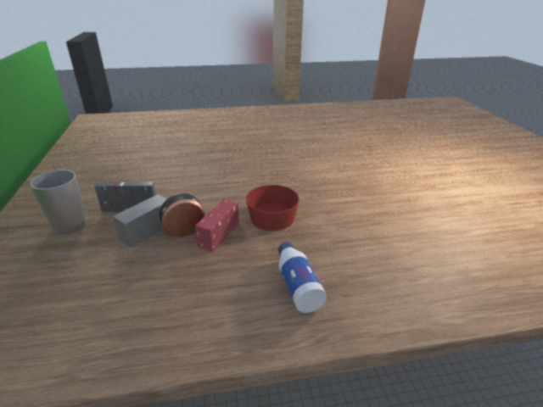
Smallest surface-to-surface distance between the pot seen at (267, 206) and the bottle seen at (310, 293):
8.0 cm
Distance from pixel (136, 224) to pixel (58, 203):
15.1 cm
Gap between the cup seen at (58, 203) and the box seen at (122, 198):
3.2 cm
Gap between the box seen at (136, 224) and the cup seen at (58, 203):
8.9 cm
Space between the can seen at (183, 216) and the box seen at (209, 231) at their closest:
1.4 cm
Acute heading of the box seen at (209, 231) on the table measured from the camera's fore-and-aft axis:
24°
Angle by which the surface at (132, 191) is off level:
90°
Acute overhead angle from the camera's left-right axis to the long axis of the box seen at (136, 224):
52°
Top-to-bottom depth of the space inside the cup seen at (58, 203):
10.8 cm
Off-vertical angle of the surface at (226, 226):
0°
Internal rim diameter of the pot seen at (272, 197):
10.9 cm
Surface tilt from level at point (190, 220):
90°
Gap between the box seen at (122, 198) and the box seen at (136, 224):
2.4 cm
